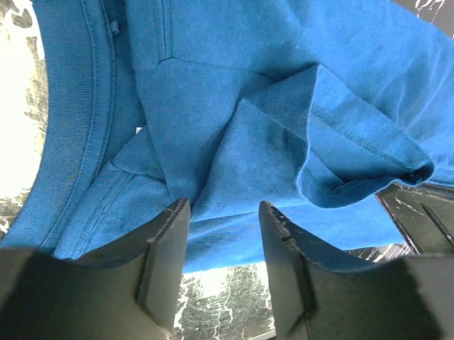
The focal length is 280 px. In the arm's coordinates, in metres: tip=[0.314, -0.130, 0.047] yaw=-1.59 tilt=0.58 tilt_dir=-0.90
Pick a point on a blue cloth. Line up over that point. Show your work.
Blue cloth: at (301, 105)
Going straight down, the gripper lands at: (214, 195)
Gap right in the picture ≈ 0.041 m
Gap up in the picture ≈ 0.052 m
Picture right, in the arm's axes = (cos(yaw), sin(yaw)) = (cos(-1.59), sin(-1.59)) = (-0.019, -1.000)
Picture up, in the arm's axes = (-sin(yaw), cos(yaw)) = (1.000, -0.019)
Move = gap right × picture right + gap up × picture up = 0.041 × (-0.019, -1.000) + 0.052 × (1.000, -0.019) = (0.051, -0.042) m
Goal = tip + move = (0.314, -0.130) + (0.051, -0.042) = (0.365, -0.172) m
Distance to move = √(0.051² + (-0.042)²) = 0.066 m
Lined up before moving (within 0.02 m)? 0.066 ≥ 0.02, so no
